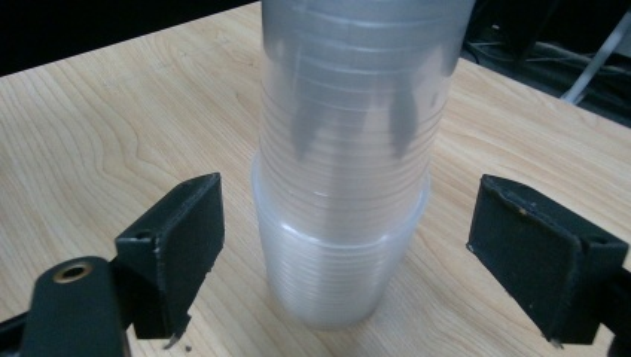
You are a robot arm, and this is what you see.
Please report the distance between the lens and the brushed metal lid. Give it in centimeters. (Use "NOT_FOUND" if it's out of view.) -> NOT_FOUND
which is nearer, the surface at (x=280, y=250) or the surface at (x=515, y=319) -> the surface at (x=280, y=250)
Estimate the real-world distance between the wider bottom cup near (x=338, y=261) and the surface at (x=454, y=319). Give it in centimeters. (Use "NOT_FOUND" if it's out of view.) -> roughly 11.0 centimetres
